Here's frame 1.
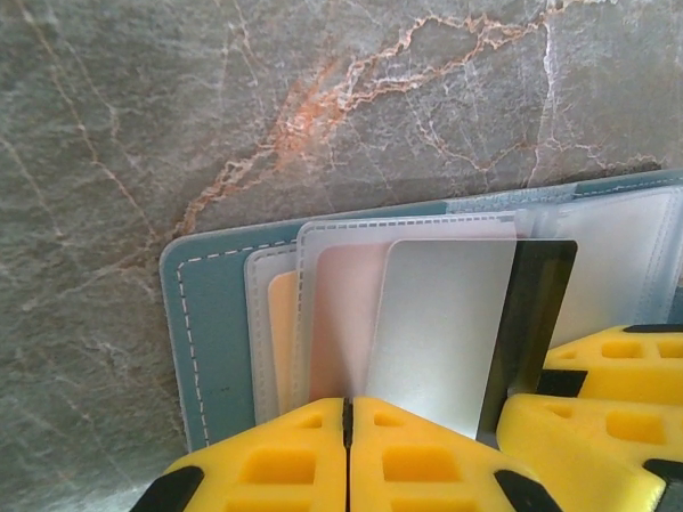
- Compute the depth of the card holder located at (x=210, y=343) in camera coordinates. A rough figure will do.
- 82 mm
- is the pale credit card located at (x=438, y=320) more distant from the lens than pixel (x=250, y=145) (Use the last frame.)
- Yes
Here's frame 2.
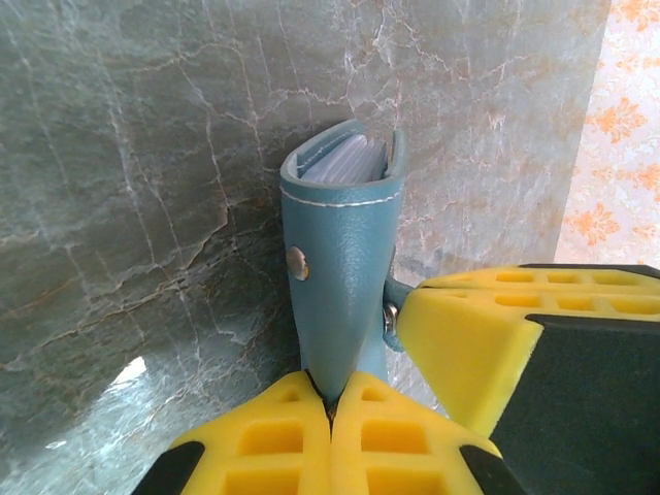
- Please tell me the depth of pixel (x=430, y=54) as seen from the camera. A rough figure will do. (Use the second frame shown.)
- 168 mm
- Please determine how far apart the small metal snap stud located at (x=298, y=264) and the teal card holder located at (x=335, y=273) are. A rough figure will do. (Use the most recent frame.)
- 7 mm
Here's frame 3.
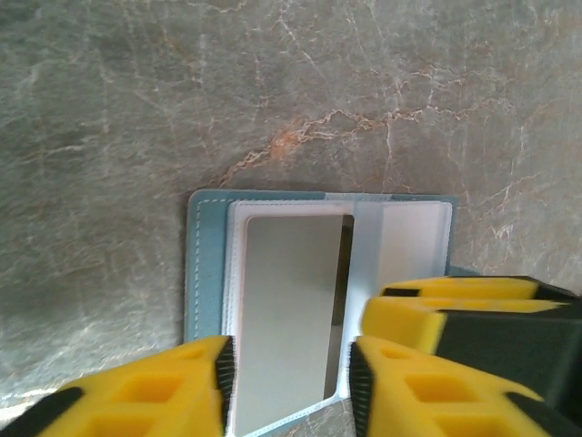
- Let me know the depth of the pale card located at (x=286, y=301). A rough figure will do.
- 140 mm
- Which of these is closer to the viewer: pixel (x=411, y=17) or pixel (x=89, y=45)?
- Pixel (x=89, y=45)
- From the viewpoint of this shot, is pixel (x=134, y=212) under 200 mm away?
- Yes
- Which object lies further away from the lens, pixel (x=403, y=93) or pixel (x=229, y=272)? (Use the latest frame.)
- Pixel (x=403, y=93)
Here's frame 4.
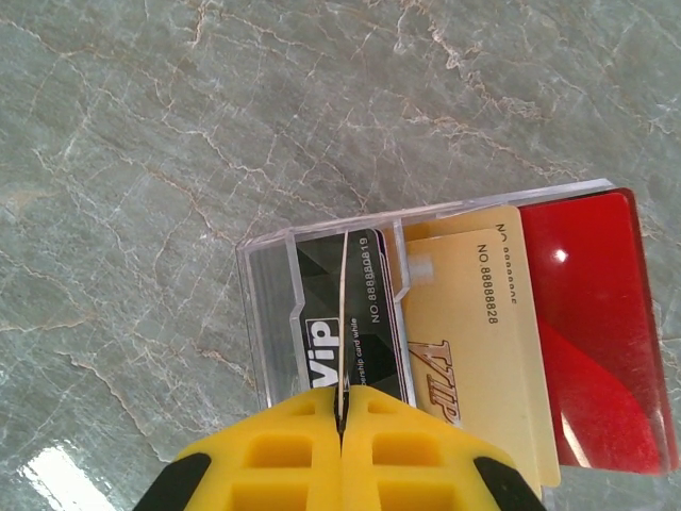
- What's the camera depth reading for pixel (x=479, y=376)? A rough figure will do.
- 132 mm
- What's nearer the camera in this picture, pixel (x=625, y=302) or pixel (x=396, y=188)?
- Pixel (x=625, y=302)
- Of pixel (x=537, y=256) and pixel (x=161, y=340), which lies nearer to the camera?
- Pixel (x=537, y=256)
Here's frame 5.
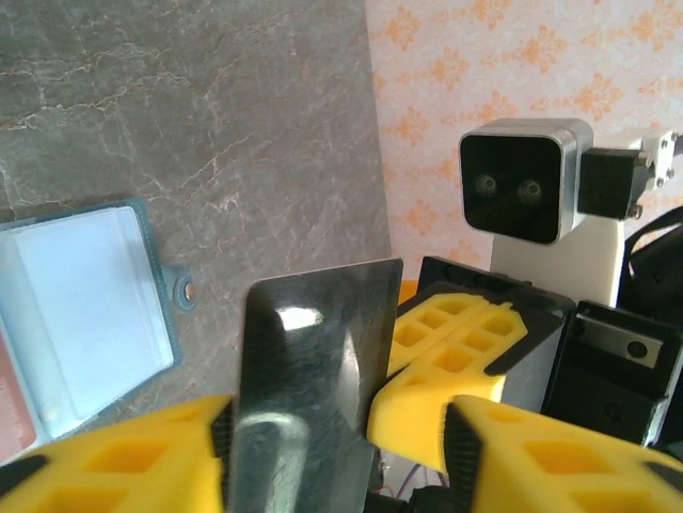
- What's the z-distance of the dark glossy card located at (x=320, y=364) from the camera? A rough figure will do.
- 94 mm
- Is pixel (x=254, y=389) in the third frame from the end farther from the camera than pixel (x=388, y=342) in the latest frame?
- Yes
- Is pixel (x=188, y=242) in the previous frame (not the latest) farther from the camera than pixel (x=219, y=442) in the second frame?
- Yes
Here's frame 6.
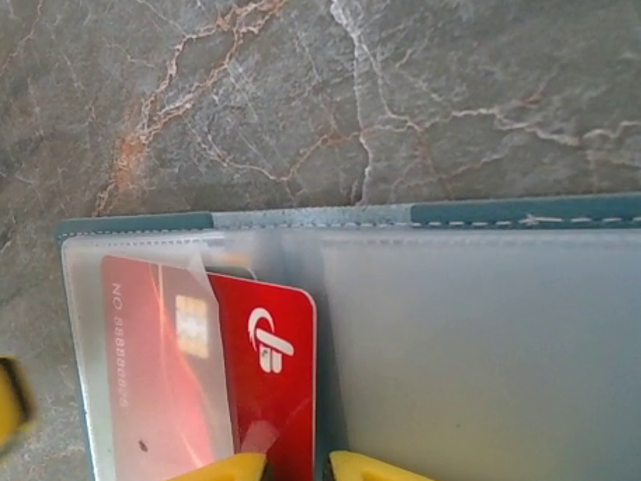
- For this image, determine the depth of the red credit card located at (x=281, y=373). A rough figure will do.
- 87 mm
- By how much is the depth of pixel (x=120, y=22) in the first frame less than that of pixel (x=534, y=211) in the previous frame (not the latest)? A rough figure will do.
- 89 mm
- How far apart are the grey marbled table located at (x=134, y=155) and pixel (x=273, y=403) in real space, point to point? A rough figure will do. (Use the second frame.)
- 57 mm
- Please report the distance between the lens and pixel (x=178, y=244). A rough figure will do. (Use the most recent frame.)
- 108 mm
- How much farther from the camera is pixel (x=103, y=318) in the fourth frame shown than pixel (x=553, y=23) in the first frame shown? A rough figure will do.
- 60 mm
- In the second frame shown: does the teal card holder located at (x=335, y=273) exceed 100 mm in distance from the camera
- No
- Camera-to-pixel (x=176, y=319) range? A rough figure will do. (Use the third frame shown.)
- 124 mm
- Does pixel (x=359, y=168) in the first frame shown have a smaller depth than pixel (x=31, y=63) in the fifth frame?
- Yes
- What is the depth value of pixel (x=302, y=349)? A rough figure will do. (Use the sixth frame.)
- 84 mm
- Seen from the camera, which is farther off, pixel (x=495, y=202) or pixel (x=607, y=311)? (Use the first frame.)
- Pixel (x=607, y=311)
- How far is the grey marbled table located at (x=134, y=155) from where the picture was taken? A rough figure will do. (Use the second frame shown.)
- 82 mm
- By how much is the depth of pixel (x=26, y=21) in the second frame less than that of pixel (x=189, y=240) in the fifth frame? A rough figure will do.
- 212 mm
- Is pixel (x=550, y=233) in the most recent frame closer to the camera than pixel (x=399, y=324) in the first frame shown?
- Yes
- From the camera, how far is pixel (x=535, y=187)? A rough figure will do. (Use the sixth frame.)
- 72 mm
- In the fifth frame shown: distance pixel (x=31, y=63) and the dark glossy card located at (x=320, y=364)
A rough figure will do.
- 202 mm
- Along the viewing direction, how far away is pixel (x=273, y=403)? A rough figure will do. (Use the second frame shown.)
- 77 mm
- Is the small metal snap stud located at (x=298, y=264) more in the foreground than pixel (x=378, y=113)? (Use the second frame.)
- Yes
